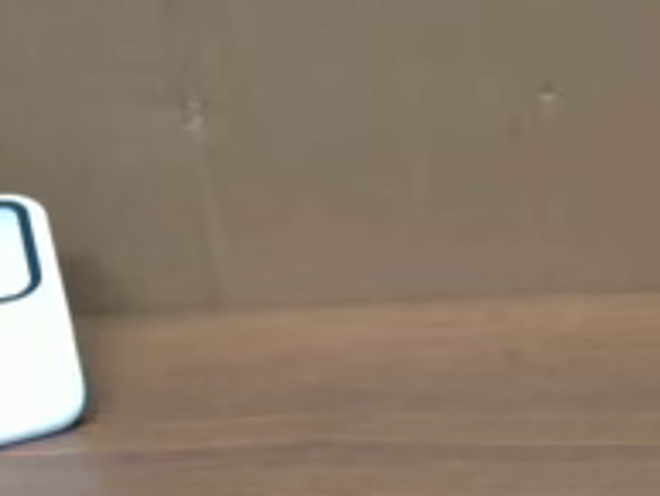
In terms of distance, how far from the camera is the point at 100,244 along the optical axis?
0.661 meters

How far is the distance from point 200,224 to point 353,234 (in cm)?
9.0

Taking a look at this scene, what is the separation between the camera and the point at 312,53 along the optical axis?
0.598 meters

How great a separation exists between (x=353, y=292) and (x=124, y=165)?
0.149 m

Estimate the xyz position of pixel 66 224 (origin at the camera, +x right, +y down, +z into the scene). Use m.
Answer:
(-0.154, -0.013, 0.659)

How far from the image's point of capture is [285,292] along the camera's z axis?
0.653m

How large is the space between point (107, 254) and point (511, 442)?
290 mm

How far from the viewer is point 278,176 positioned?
24.70 inches

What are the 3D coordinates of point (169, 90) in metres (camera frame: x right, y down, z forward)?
(-0.087, -0.085, 0.619)

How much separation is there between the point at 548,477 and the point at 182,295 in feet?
0.935

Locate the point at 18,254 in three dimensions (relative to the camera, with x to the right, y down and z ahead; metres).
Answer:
(-0.154, 0.004, 0.557)

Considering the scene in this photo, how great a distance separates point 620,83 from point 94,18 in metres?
0.282

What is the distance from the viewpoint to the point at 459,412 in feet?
1.677

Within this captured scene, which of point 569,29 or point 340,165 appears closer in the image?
point 569,29

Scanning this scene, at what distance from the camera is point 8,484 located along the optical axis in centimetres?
49.9

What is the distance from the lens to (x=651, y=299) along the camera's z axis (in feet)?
1.988

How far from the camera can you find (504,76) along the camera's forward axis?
1.920 feet

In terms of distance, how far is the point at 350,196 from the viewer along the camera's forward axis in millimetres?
625

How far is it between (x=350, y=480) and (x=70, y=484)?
12.7 centimetres

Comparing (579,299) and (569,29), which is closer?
(569,29)
